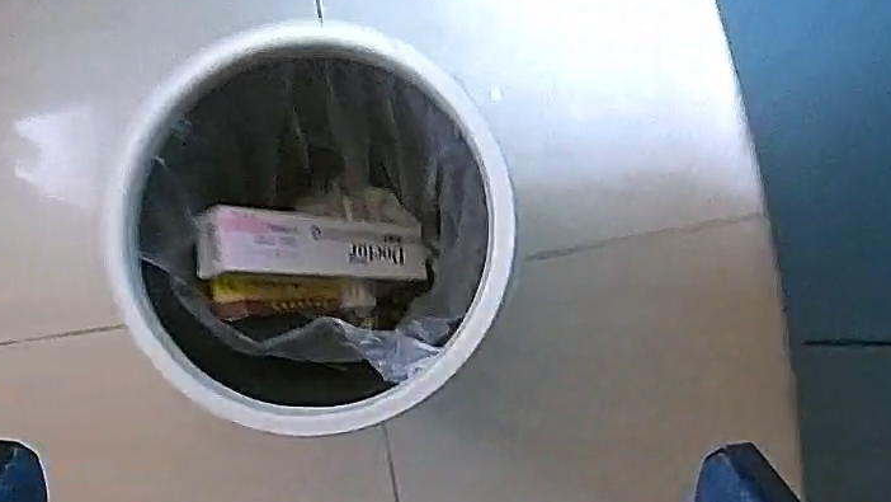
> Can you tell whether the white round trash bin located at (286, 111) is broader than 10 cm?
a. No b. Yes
b. Yes
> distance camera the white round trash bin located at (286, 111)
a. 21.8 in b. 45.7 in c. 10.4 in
a. 21.8 in
